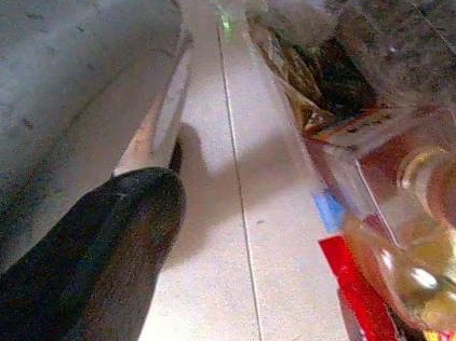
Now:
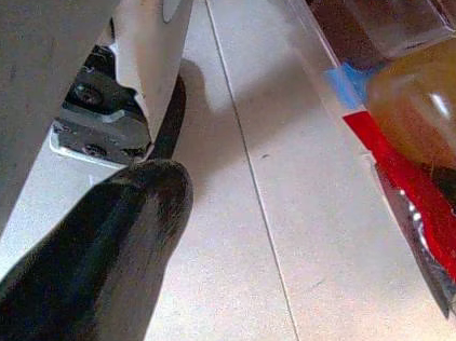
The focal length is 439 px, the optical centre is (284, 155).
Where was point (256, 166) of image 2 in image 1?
[250, 230]
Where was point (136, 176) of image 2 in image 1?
on the gripper
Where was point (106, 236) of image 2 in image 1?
on the gripper
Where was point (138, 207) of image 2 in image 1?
on the gripper
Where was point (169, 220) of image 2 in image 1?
on the gripper
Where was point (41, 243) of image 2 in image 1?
on the gripper
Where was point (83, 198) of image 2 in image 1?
on the gripper
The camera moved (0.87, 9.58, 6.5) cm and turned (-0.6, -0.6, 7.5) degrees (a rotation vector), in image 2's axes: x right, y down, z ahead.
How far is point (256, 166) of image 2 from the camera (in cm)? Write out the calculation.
Same point in image 1: (250, 230)
Lens distortion: small
With the camera's turn undone = (250, 230) rotated by (0.6, 0.6, -7.5) degrees = (264, 229)
Shift in y = 229 - 166 = 63 px
Pixels from centre = 229 - 155 = 74 px
Depth = (focal length * move down - pixels from centre * move ahead) / shift = (439 * 9.58 - 74 * 6.5) / 63 = (4205.62 - 481) / 63 = 3724.62 / 63 = 59.1 cm
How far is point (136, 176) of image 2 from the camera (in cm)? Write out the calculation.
Same point in image 1: it moves with the camera, so can't triangulate
Depth by eye ~ 8.1 cm
